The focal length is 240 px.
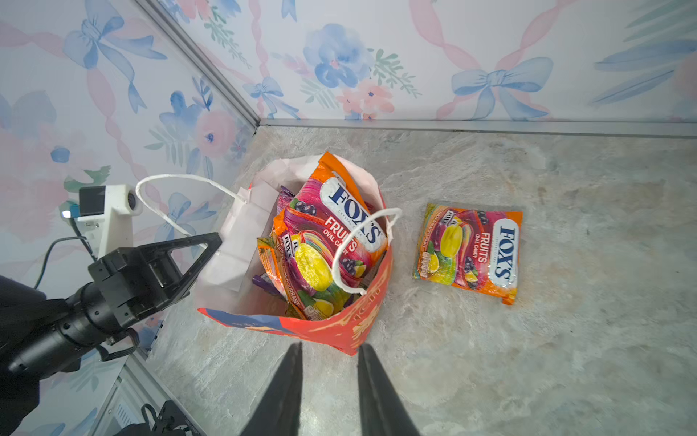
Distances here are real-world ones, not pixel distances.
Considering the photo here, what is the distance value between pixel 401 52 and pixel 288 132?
38.4 centimetres

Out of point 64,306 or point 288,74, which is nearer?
point 64,306

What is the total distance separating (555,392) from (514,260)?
0.518ft

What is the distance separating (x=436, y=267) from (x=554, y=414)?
8.27 inches

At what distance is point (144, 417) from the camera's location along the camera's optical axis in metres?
0.547

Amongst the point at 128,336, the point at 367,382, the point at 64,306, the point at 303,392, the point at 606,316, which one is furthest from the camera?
the point at 303,392

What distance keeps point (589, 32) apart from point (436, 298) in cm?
40.5

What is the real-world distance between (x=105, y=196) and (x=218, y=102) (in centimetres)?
58.6

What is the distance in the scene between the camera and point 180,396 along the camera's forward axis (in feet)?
1.805

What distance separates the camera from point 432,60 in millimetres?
441

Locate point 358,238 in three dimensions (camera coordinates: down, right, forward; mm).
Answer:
(21, 31, 271)

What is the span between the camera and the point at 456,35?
1.286ft

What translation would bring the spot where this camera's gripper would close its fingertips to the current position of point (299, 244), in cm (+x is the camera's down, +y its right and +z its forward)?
(-2.4, -3.2, 16.9)

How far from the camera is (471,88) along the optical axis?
0.457m

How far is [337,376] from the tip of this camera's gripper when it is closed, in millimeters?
393

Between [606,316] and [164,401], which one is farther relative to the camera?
[164,401]

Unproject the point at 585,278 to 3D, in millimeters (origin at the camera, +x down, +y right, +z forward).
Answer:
(79, 356, 340)

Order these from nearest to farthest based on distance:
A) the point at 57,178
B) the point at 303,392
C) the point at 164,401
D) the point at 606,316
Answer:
the point at 606,316 < the point at 303,392 < the point at 57,178 < the point at 164,401

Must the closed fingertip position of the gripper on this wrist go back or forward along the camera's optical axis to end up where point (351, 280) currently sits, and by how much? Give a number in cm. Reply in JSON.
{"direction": "forward", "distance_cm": 17.8}

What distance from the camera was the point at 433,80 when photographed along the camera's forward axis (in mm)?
473

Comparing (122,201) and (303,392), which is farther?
(303,392)

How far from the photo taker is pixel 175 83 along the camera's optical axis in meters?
0.646

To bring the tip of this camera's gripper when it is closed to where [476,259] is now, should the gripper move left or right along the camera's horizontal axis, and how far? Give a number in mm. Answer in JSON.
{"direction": "right", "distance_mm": 228}

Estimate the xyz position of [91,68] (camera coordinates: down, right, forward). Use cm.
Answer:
(-29.3, -49.5, 50.7)

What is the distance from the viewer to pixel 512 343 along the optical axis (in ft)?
1.137

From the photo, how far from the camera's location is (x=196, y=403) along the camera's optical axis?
0.525m

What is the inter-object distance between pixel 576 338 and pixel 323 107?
2.132 ft
